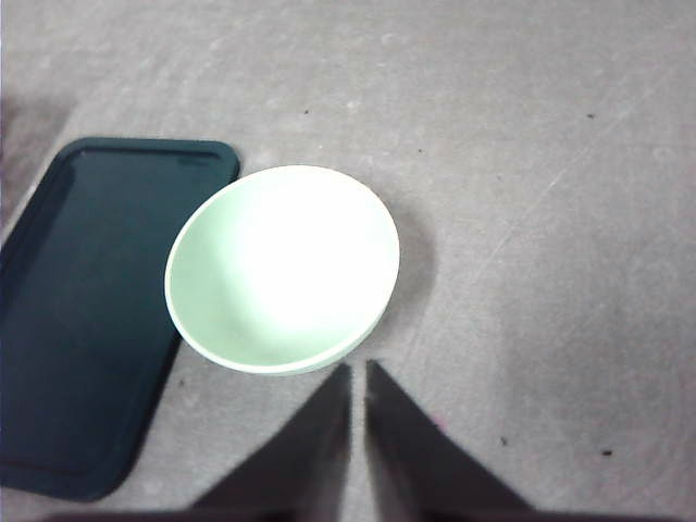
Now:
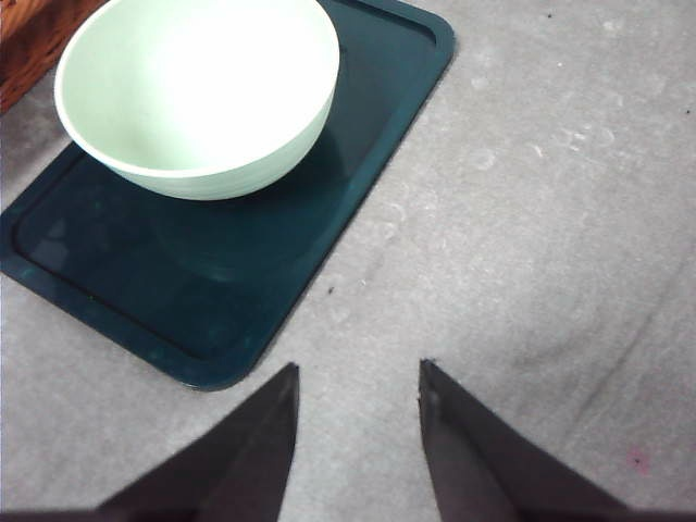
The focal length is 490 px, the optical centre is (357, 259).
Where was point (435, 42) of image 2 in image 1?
[220, 161]
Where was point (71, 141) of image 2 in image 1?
out of view
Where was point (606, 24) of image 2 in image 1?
[348, 104]
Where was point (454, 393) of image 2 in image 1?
on the gripper
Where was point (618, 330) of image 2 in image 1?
[402, 330]
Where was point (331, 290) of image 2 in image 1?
[183, 382]
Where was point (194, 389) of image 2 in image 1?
[90, 502]
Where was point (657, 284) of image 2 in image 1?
[423, 286]
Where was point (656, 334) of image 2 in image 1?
[430, 323]
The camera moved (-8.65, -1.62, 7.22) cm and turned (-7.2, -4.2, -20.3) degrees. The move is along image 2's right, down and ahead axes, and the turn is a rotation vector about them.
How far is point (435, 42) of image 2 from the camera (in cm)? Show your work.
Same point in image 1: (220, 161)
Lens distortion: small
With the camera's turn undone = (220, 161) rotated by (7.2, 4.2, 20.3) degrees = (307, 61)
Disparity in x = 307 - 435 = -128 px
Pixels from centre = 307 - 357 = -50 px
Depth = (focal length · move right - pixels from centre · move ahead) / disparity = (490 · (-8.65) - (-50) · 7.22) / (-128) = (-4238.5 - (-361)) / (-128) = -3877.5 / (-128) = 30.3 cm
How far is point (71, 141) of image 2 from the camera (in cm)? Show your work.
Same point in image 1: out of view, so can't triangulate
Depth by eye ≈ 28.9 cm
